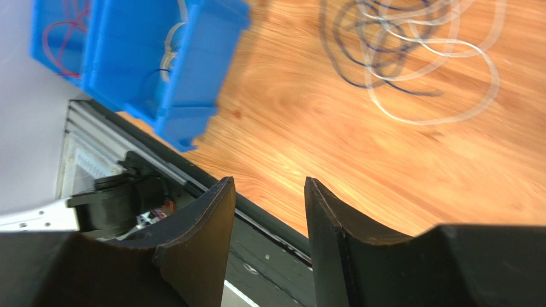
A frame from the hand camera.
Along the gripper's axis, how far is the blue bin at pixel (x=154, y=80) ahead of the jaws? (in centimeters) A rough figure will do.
Roughly 31 cm.
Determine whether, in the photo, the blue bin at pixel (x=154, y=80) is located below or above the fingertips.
The blue bin at pixel (x=154, y=80) appears above the fingertips in the photo.
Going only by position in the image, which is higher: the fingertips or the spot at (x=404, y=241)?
In the image, the fingertips appear higher than the spot at (x=404, y=241).
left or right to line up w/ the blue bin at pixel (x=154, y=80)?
For the blue bin at pixel (x=154, y=80), it's left.
